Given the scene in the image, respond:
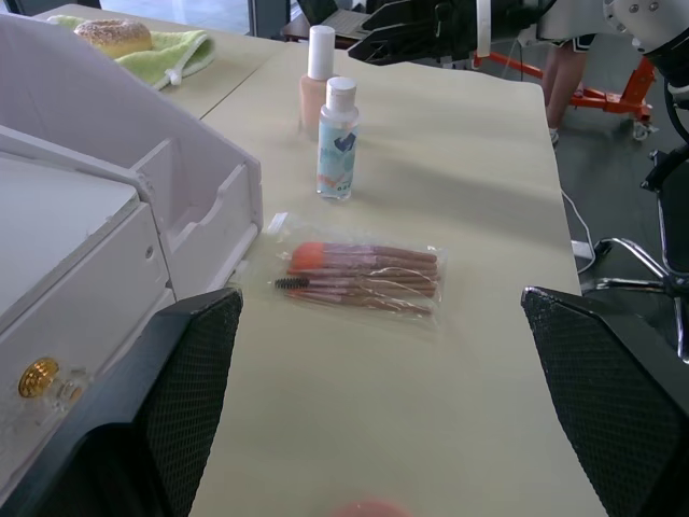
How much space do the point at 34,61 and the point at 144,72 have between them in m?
0.238

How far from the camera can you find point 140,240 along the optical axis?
0.596 feet

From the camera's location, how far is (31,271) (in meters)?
0.141

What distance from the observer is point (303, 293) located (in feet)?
0.960

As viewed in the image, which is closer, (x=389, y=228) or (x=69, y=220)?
(x=69, y=220)

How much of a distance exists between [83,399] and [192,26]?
28.91 inches

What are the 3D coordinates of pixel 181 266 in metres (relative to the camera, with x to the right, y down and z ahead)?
(-0.088, 0.006, 0.232)

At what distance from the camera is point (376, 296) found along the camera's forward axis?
293 millimetres

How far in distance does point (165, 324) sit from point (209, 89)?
0.502m

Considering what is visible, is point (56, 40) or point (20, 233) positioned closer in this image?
point (20, 233)

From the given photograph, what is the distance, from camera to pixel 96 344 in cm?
16.7

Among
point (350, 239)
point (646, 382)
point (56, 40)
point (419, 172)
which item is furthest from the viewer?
point (419, 172)

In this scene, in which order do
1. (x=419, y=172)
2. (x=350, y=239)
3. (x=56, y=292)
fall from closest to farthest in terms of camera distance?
(x=56, y=292) < (x=350, y=239) < (x=419, y=172)

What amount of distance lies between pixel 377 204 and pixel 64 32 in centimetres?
24.9

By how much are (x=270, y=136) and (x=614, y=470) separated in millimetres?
425

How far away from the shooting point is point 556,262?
1.099 feet

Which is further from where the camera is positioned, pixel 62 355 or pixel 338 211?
pixel 338 211

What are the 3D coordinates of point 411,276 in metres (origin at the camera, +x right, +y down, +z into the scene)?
(0.050, 0.014, 0.307)

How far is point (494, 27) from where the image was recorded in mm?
334

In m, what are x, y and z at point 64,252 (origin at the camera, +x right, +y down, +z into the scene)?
(-0.099, -0.001, 0.149)

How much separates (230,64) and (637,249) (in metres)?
1.281

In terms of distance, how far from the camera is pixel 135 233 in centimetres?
17.8

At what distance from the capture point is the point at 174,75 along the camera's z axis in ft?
1.607
